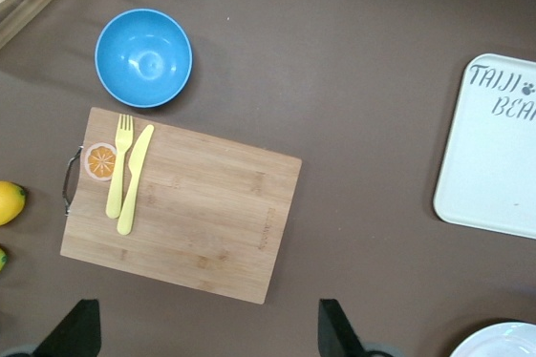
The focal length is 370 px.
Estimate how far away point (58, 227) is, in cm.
58.5
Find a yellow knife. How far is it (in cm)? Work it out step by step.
Position in the image: (138, 156)
Edges: (121, 233), (144, 129)
Apparent size = √((144 - 121)² + (233 - 129)²) = 107 px
Real size ≈ 16.3 cm
Depth = focal length · real size / apparent size = 370 · 16.3 / 107 = 56.4 cm
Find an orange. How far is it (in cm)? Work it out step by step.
Position in the image: (99, 158)
Edges: (96, 178), (103, 142)
Apparent size = √((103 - 96)² + (178 - 142)²) = 37 px
Real size ≈ 5.7 cm
Depth = focal length · real size / apparent size = 370 · 5.7 / 37 = 57.0 cm
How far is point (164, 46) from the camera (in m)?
0.542
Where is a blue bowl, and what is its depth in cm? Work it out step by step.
Position in the image: (144, 52)
Edges: (143, 9), (143, 107)
Apparent size = 107 - 9 = 98 px
Real size ≈ 13.4 cm
Depth = focal length · real size / apparent size = 370 · 13.4 / 98 = 50.6 cm
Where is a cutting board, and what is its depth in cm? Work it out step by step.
Position in the image: (214, 196)
Edges: (77, 180), (283, 232)
Apparent size = √((283 - 77)² + (232 - 180)²) = 212 px
Real size ≈ 32.5 cm
Depth = focal length · real size / apparent size = 370 · 32.5 / 212 = 56.7 cm
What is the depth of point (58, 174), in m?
0.577
